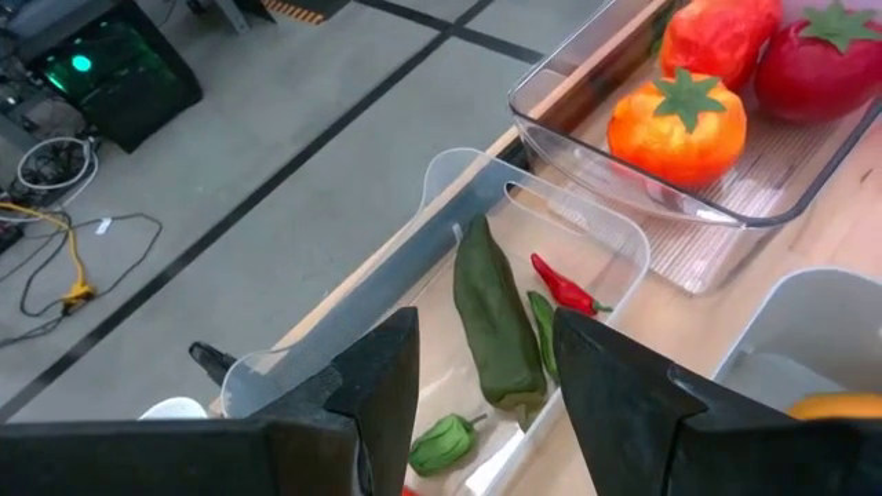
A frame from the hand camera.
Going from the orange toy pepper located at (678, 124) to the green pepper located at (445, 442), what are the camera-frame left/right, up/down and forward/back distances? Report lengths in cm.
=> 14.0 left / 18.0 down / 2.7 back
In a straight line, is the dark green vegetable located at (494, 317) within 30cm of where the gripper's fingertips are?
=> yes
